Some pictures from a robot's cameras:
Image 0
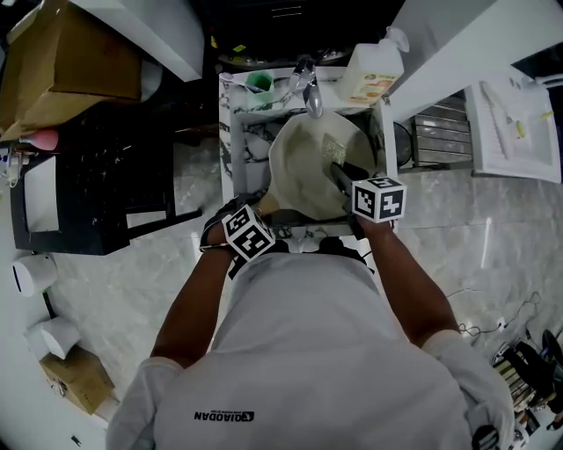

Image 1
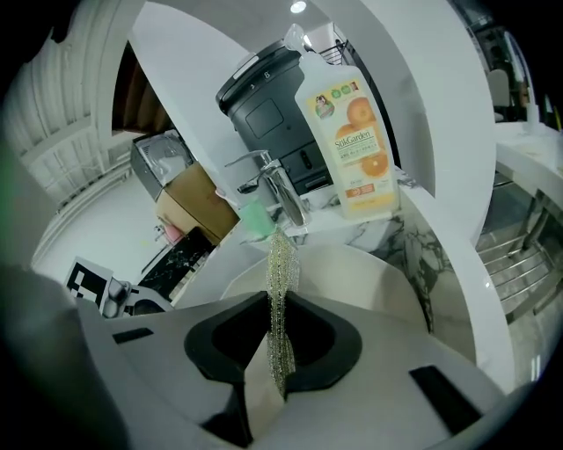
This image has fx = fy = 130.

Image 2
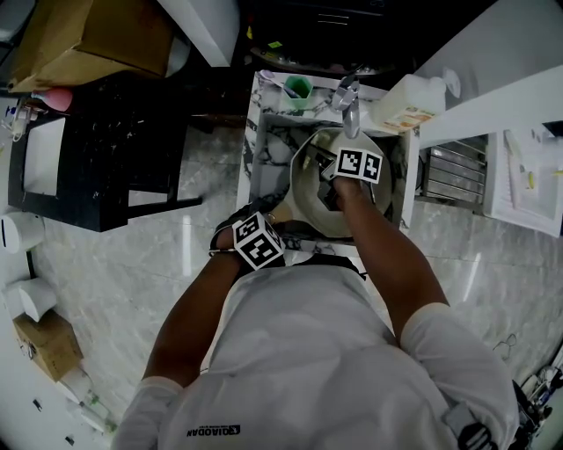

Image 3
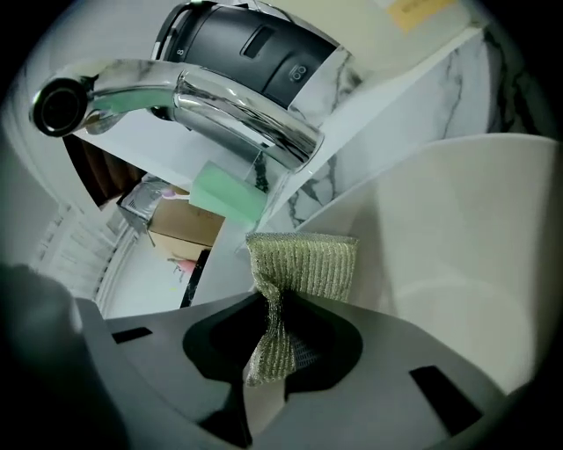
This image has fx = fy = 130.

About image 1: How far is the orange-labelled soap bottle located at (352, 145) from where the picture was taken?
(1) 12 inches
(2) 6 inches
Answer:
2
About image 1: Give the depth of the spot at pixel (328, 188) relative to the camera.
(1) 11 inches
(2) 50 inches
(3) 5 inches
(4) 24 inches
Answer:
1
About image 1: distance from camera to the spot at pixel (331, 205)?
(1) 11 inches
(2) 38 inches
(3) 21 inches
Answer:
1
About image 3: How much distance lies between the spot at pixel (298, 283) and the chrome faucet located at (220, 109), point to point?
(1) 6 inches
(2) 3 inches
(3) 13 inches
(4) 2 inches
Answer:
1
